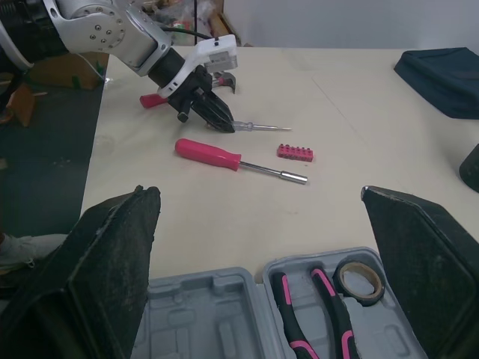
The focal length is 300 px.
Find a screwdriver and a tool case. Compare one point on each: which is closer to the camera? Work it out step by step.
Screwdriver: pixel (191, 149), depth ~ 36.4 cm
Tool case: pixel (215, 314), depth ~ 23.2 cm
Compare the depths: 23.2 < 36.4
Answer: tool case
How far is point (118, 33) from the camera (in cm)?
31.1
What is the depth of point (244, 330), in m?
0.225
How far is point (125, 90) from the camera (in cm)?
47.4
